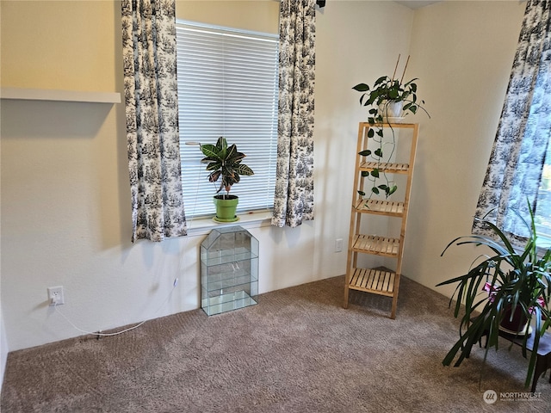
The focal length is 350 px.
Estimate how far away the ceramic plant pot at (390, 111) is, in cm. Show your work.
Edges: (378, 113), (403, 113)
Actual span ≈ 18.2 cm
Span in pixels = 403 - 378 = 25 px
Depth = focal length * actual span / span in pixels = 350 * 18.2 / 25 = 254.8 cm
